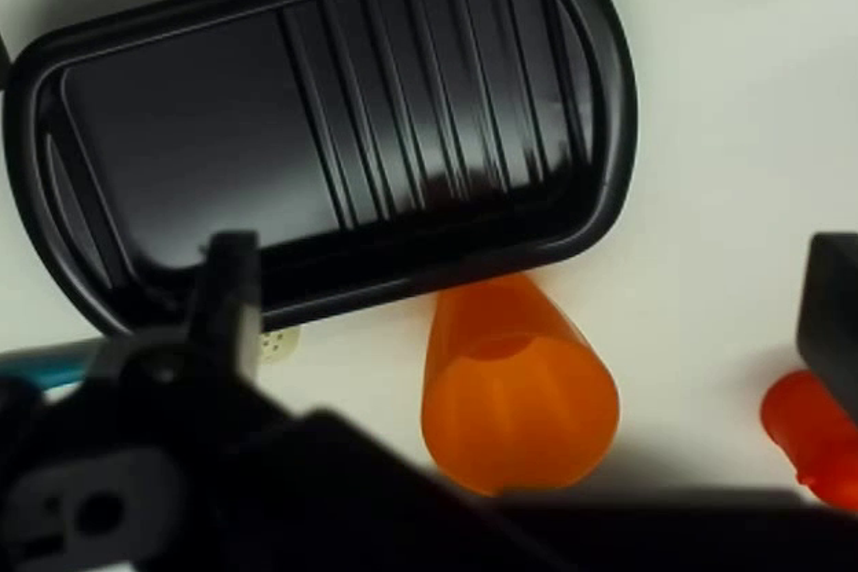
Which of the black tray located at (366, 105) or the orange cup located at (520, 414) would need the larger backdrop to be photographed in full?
The black tray.

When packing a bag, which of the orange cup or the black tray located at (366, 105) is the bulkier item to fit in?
The black tray.

